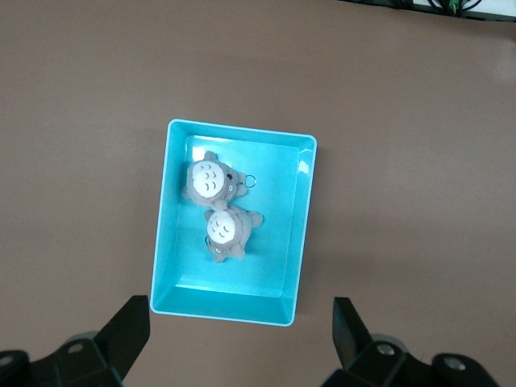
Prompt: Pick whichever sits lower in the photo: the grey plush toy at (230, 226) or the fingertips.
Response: In the photo, the fingertips appear lower than the grey plush toy at (230, 226).

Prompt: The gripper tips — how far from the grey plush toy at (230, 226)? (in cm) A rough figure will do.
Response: Something like 37 cm.

